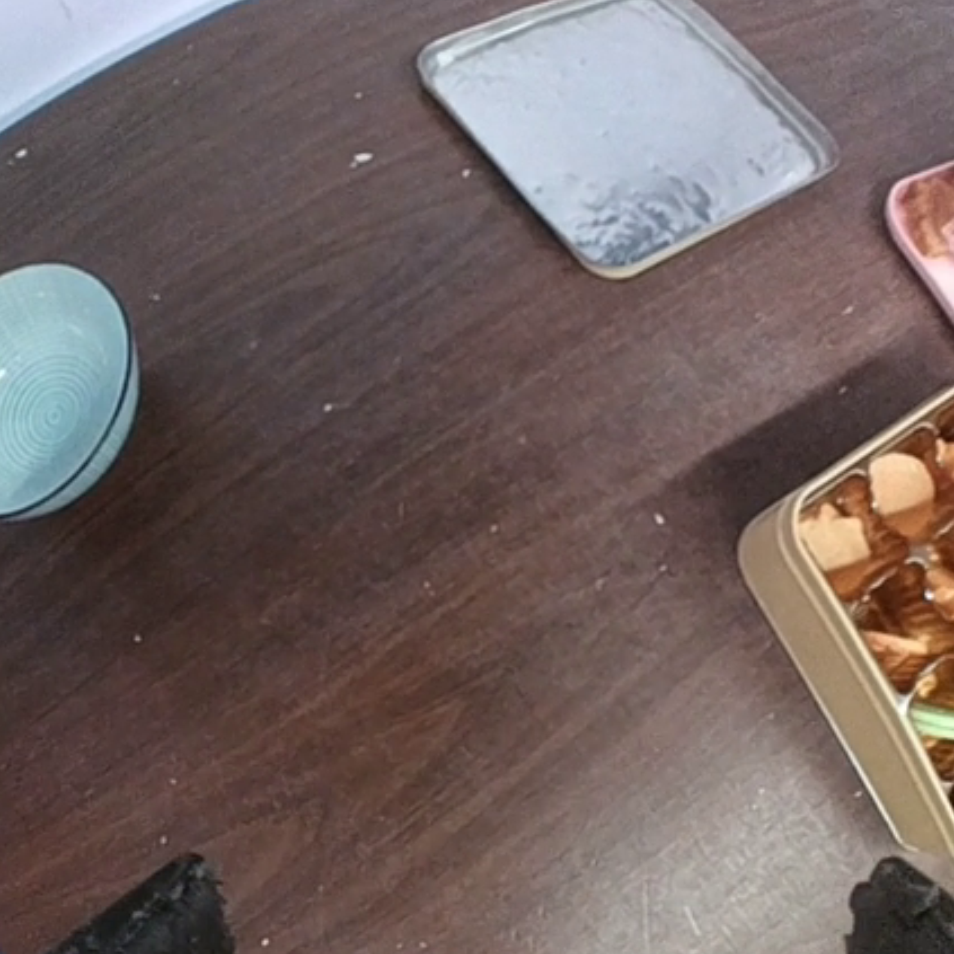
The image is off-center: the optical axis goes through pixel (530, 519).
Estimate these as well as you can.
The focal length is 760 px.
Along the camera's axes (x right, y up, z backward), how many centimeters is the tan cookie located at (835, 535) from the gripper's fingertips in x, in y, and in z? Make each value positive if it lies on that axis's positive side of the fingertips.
12.4, 4.6, -20.4
